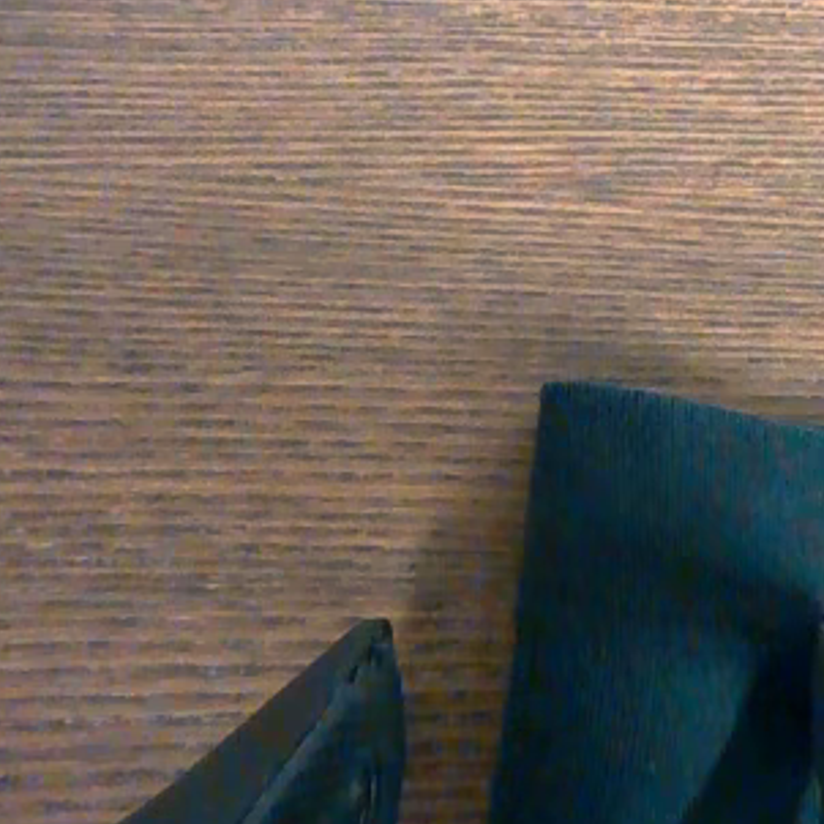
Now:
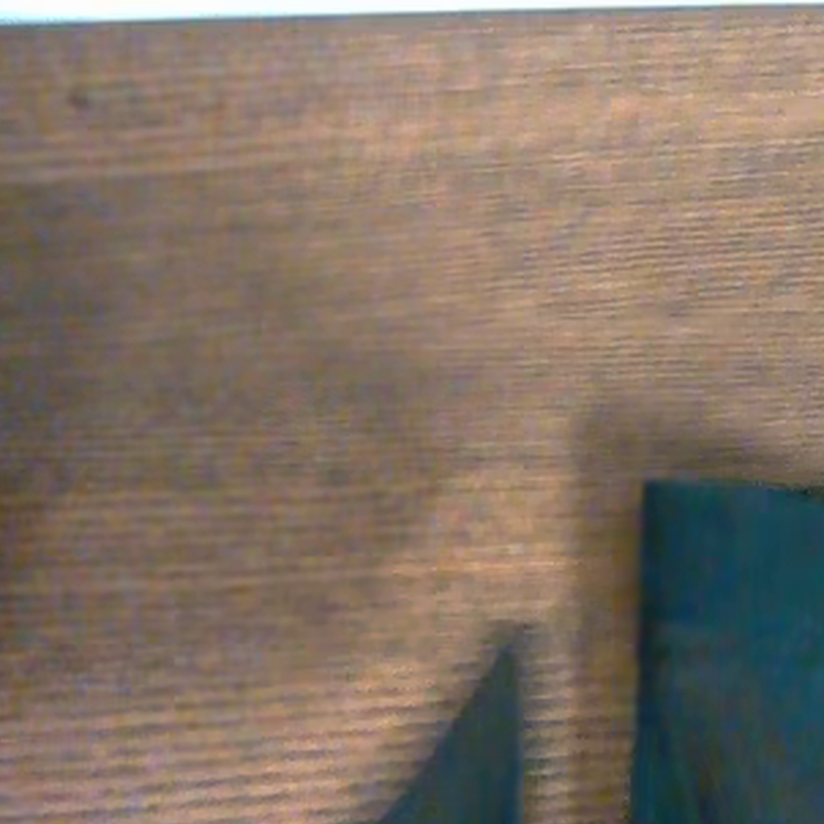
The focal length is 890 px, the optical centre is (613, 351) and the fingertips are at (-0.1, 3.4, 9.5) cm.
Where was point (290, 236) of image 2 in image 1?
[110, 54]
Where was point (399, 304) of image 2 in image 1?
[246, 149]
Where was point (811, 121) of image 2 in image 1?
out of view
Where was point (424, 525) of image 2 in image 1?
[244, 429]
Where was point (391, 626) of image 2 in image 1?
[187, 559]
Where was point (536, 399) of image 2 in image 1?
[409, 279]
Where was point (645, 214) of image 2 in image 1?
[568, 68]
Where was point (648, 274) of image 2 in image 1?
[566, 139]
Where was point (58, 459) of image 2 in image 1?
out of view
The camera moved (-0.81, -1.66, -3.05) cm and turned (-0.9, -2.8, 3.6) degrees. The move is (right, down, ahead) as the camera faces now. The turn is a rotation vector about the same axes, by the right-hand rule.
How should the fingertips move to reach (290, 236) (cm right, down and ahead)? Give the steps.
Match in image 1: (110, 54)
Lens distortion: small
With the camera's turn undone = (110, 54) rotated by (0.9, 2.8, -3.6) degrees = (146, 77)
Disparity in y = 77 - 236 = -159 px
Pixels from centre = 77 - 351 = -274 px
Depth = (focal length · move down - pixels from centre · move ahead) / disparity = (890 · (-1.66) - (-274) · (-3.05)) / (-159) = (-1477.4 - 835.7) / (-159) = -2313.1 / (-159) = 14.5 cm
Right of the camera = (x - centre x) · depth / focal length = (290 - 613) · 14.5 / 890 = -5.3 cm
Down from the camera = (y - centre y) · depth / focal length = (236 - 351) · 14.5 / 890 = -1.9 cm
From the fingertips = (right, down, depth) - fingertips = (-5.3, -1.9, 14.5) - (-0.1, 3.4, 9.5) = (-5.2, -5.3, 5.0) cm
If I closed now, would that point be between the fingertips? no
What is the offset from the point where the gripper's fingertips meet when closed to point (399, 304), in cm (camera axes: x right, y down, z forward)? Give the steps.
Match in image 1: (246, 149)
Lens distortion: small
With the camera's turn undone = (246, 149) rotated by (0.9, 2.8, -3.6) degrees = (283, 160)
Disparity in y = 160 - 304 = -144 px
Pixels from centre = 160 - 351 = -191 px
Depth = (focal length · move down - pixels from centre · move ahead) / disparity = (890 · (-1.66) - (-191) · (-3.05)) / (-144) = (-1477.4 - 582.55) / (-144) = -2059.95 / (-144) = 14.3 cm
Right of the camera = (x - centre x) · depth / focal length = (399 - 613) · 14.3 / 890 = -3.4 cm
Down from the camera = (y - centre y) · depth / focal length = (304 - 351) · 14.3 / 890 = -0.8 cm
From the fingertips = (right, down, depth) - fingertips = (-3.4, -0.8, 14.3) - (-0.1, 3.4, 9.5) = (-3.3, -4.2, 4.8) cm
If I closed now, would that point be between the fingertips? no
